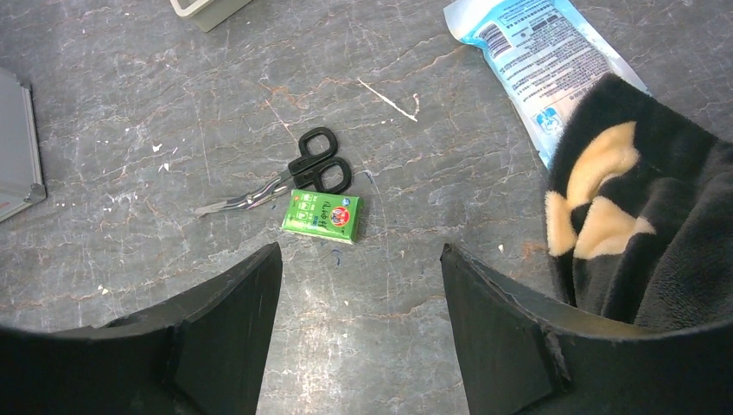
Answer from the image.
Question: For this image, is the camera closer to point x=544, y=311 or not, when compared with point x=411, y=71?
Answer: Yes.

Question: Looking at this photo, what's the depth of point x=106, y=89 (centimetres)? Round it. Reply in plain English.
Answer: It's roughly 40 centimetres from the lens.

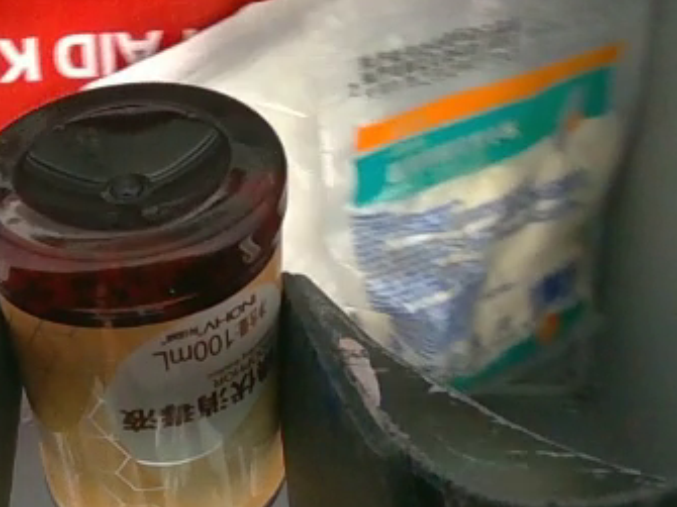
Question: For this image, is the camera closer to point x=675, y=158 or not, when compared with point x=550, y=322?
Answer: Yes.

Question: Looking at this photo, what's the depth of point x=629, y=259 (centimetres)? Round it. Reply in plain English.
Answer: It's roughly 25 centimetres from the lens.

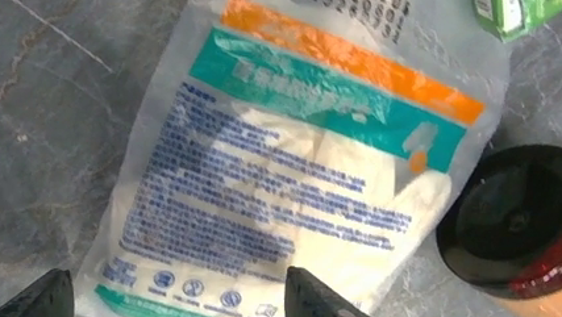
Question: Looking at this photo, what's the depth of point x=212, y=295 (centimetres)? Round it. Reply in plain English.
Answer: It's roughly 15 centimetres from the lens.

